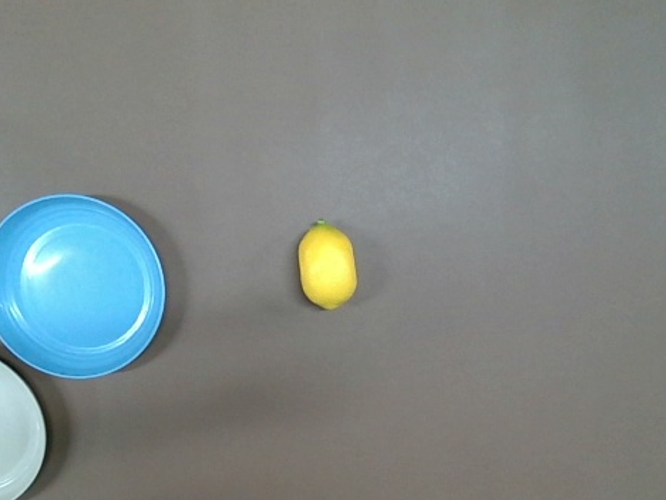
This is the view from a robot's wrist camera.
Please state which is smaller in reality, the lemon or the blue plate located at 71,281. lemon
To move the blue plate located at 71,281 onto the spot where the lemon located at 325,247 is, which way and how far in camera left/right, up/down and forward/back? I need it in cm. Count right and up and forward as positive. 27.9, 3.0, -5.0
